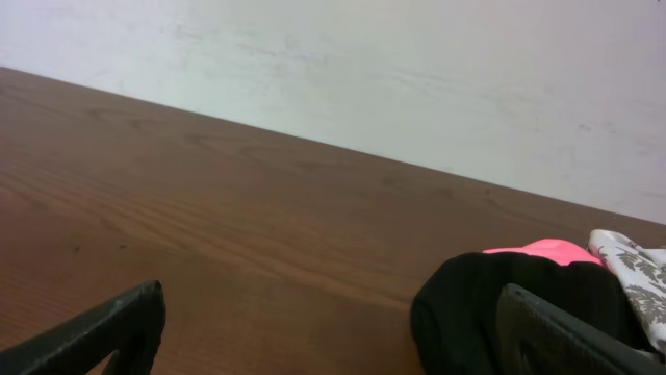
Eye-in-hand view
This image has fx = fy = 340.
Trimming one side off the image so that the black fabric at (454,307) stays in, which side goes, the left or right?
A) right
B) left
B
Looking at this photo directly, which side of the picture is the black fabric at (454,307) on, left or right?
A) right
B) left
A
